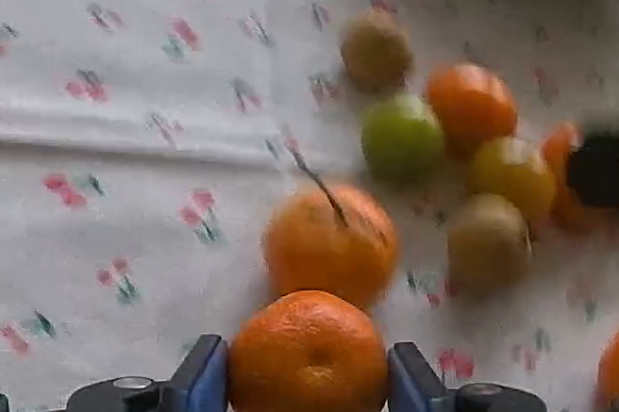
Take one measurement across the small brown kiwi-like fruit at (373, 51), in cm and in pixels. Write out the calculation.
Physical size ~ 2.6 cm
Edges: (343, 61), (409, 41)
Size in the image = sqrt((409 - 343)**2 + (61 - 41)**2) = 69 px
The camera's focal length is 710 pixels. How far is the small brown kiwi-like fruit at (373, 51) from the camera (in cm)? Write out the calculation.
Distance from the camera = focal length * physical size / size in the image = 710 * 2.6 / 69 = 26.8 cm
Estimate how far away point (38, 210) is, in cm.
20.8
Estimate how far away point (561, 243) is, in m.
0.24
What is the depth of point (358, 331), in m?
0.14
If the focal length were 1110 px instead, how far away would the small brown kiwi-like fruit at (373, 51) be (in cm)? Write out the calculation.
Distance from the camera = focal length * physical size / size in the image = 1110 * 2.6 / 69 = 41.8 cm
